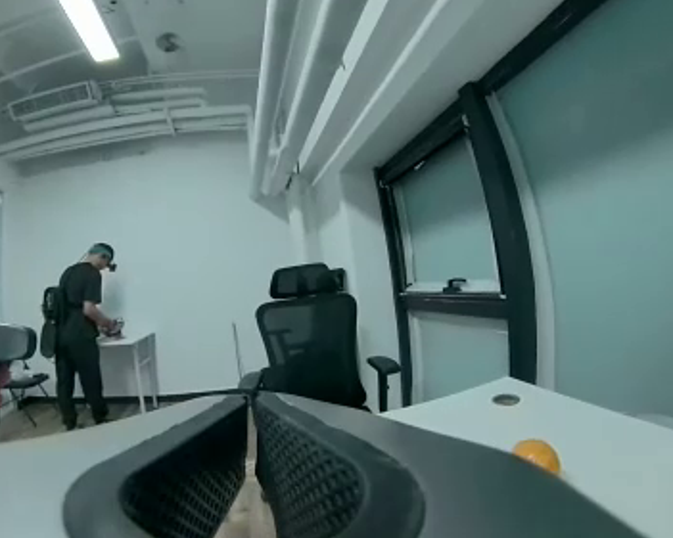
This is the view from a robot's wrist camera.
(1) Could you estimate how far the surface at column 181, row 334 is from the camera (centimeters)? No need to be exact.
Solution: around 254 cm
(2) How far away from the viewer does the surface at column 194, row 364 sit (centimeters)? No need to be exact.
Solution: around 257 cm
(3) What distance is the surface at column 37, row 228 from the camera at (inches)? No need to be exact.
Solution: around 78 in
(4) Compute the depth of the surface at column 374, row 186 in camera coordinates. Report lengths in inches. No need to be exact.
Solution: around 80 in
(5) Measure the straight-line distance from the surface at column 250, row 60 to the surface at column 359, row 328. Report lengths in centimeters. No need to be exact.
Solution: around 270 cm
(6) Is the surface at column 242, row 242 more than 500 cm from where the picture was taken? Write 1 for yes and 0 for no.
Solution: 0
